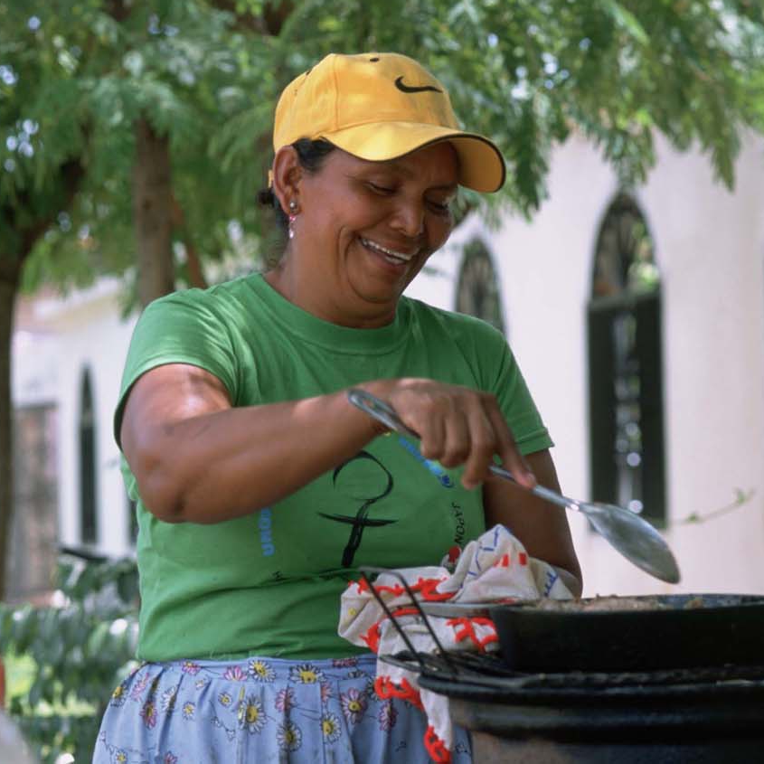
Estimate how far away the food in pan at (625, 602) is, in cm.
265.7
